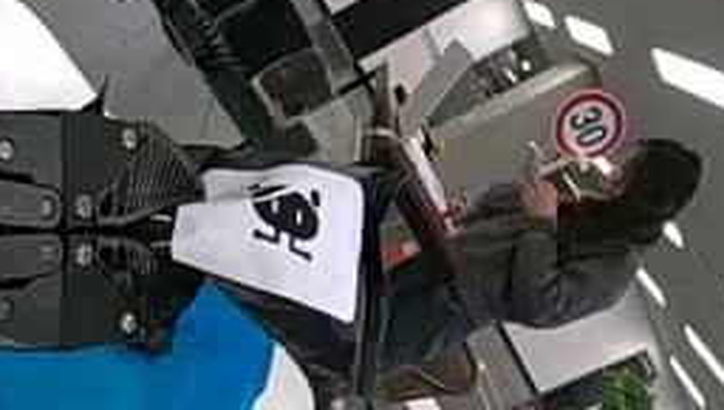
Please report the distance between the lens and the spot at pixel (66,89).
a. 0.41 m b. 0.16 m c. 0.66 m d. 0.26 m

c. 0.66 m

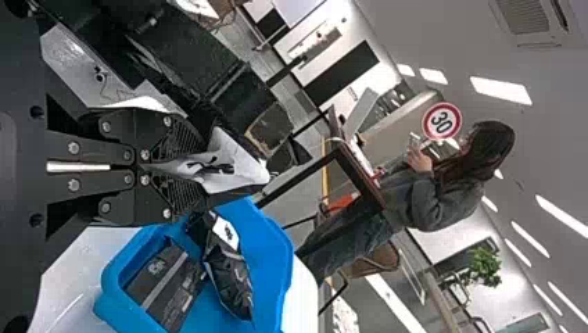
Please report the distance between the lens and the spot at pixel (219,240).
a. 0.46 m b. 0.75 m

a. 0.46 m

